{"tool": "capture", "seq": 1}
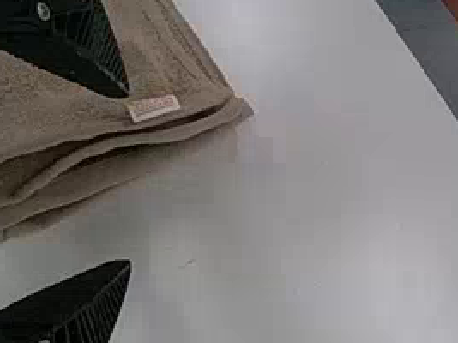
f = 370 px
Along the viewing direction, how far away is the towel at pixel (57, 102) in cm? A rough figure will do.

23

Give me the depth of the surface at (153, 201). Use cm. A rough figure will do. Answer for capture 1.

23

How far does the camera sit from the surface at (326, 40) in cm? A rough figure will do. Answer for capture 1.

32

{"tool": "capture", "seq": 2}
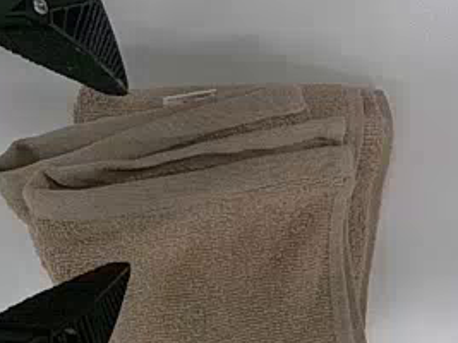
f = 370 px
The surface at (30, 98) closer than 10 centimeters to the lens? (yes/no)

no

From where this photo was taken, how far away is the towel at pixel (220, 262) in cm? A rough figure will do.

23

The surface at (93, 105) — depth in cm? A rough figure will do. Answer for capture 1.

24

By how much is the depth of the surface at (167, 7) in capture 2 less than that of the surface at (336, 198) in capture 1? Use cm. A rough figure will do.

4

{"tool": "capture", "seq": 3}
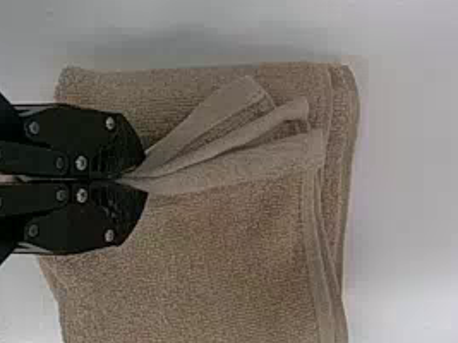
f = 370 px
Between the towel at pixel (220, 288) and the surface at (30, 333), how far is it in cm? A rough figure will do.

15

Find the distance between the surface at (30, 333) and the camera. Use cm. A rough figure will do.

29

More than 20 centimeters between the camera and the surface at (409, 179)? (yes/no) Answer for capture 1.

yes

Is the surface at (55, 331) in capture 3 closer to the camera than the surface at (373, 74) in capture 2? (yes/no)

no

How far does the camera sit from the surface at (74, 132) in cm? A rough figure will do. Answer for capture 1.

22

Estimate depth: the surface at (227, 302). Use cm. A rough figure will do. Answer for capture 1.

22

